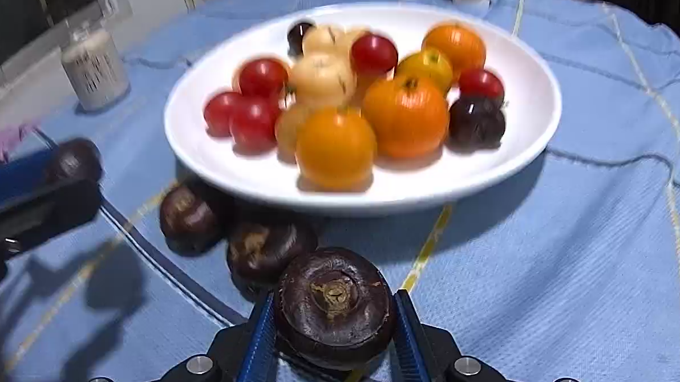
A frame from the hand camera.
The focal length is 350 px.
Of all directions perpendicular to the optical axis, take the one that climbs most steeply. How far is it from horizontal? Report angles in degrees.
45 deg.
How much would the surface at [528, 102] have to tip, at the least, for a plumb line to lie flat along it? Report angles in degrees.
48 deg.
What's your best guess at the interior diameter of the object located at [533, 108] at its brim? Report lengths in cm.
25cm.
